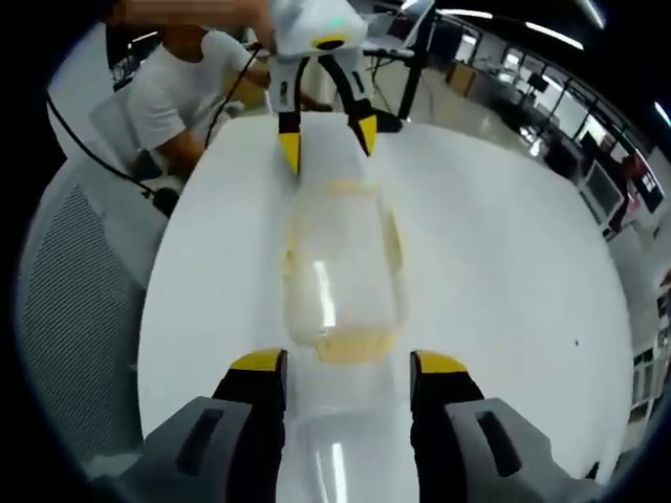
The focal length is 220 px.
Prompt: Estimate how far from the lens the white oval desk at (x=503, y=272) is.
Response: 9.0 in

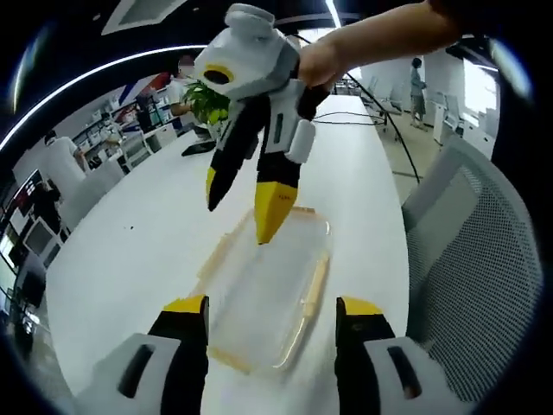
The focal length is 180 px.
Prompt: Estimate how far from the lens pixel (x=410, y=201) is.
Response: 10.5 in

